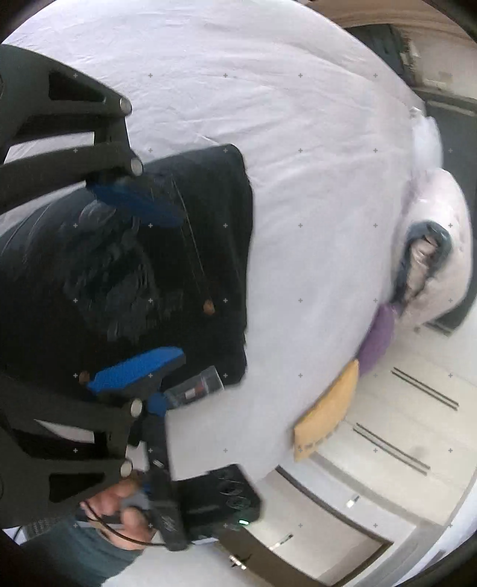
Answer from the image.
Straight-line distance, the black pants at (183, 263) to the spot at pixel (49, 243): 0.106 meters.
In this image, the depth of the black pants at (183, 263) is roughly 0.180 meters.
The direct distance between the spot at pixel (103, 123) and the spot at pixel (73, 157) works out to 0.025 meters.
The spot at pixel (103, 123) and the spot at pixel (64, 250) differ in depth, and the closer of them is the spot at pixel (103, 123).
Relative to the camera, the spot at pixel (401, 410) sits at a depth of 1.763 meters.
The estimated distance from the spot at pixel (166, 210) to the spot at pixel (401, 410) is 2.821 meters.
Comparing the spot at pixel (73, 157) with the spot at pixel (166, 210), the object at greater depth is the spot at pixel (166, 210).
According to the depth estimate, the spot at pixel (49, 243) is 0.110 meters from the camera.
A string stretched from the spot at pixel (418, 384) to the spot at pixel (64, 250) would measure 2.975 meters.
